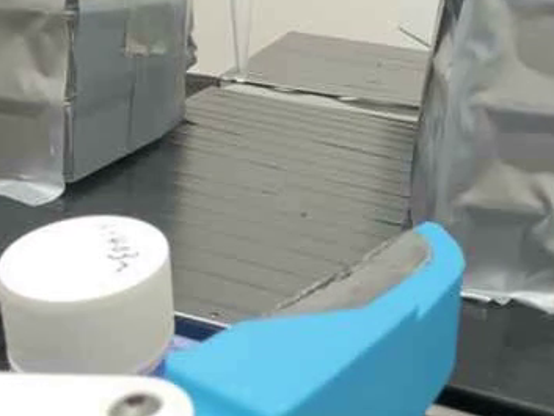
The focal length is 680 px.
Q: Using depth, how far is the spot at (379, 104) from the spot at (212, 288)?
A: 29.2 cm.
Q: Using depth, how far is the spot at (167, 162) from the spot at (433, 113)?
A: 14.9 cm.
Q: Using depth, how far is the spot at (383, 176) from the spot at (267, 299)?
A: 13.7 cm.
